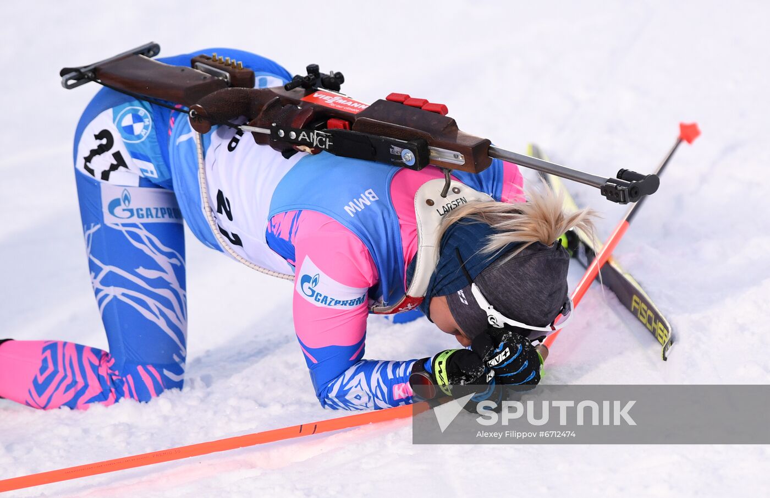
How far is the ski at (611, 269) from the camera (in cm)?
1090.8
